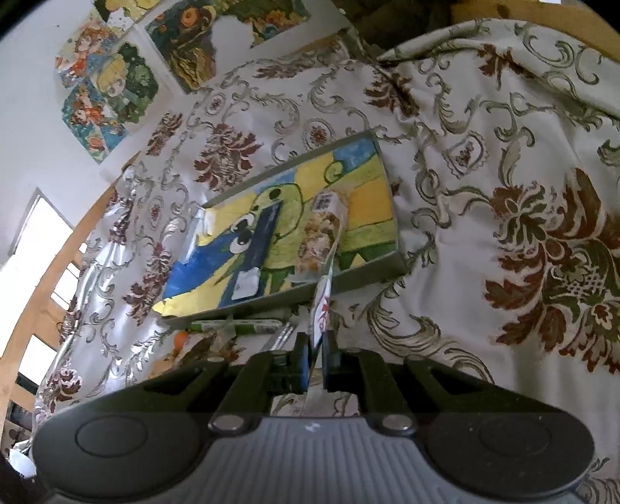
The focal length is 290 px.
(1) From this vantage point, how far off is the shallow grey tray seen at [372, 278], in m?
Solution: I'd estimate 0.269 m.
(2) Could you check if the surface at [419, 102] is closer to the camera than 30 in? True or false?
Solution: True.
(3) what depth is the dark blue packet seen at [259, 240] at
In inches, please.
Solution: It's roughly 16.1 in from the lens.
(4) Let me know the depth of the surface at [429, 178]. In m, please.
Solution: About 0.309 m.
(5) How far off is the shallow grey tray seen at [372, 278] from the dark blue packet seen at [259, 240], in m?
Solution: Estimated: 0.199 m.
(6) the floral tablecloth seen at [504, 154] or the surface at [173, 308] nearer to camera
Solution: The closer one is the floral tablecloth seen at [504, 154].
